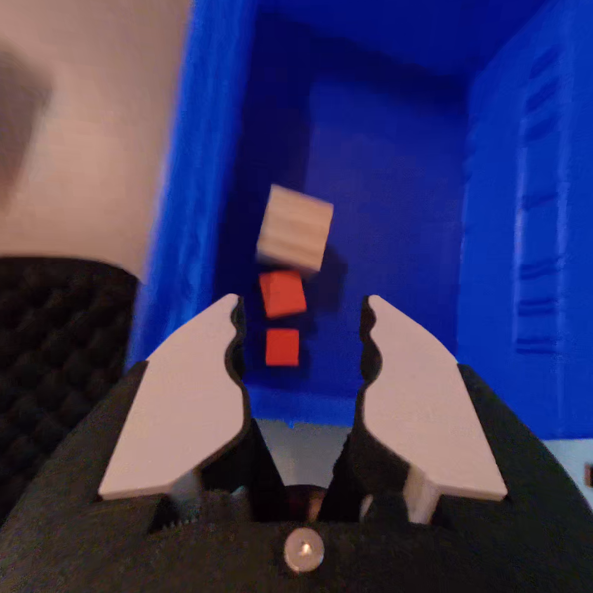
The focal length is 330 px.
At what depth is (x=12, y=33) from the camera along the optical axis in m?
0.23

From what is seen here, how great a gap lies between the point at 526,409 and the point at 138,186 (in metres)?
0.28

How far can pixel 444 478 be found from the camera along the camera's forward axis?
61mm

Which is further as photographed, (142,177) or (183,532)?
(142,177)

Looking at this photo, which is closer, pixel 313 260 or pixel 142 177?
pixel 313 260

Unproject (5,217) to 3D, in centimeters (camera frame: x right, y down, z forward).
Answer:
(-17.7, -4.7, 21.2)

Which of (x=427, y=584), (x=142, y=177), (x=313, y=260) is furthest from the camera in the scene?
(x=142, y=177)

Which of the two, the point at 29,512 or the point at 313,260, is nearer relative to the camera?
the point at 29,512

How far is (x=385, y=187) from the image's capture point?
0.26m

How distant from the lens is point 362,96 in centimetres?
26.9

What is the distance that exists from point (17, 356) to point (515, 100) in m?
0.35

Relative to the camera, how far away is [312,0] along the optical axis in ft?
0.82

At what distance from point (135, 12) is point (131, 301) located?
0.679 feet

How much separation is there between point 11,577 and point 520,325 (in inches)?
9.34

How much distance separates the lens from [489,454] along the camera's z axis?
2.56 inches

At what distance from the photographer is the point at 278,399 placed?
0.566 feet

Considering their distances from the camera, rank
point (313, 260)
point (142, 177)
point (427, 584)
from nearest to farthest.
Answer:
point (427, 584) < point (313, 260) < point (142, 177)

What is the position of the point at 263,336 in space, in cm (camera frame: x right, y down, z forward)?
(-2.1, 2.8, 22.3)

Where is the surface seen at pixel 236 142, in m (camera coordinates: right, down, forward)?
(-0.041, -0.105, 0.240)

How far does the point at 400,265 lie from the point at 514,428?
0.619 ft

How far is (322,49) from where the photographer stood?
0.27 metres

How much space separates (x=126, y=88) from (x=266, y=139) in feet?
0.32

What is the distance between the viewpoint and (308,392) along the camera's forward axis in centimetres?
22.1
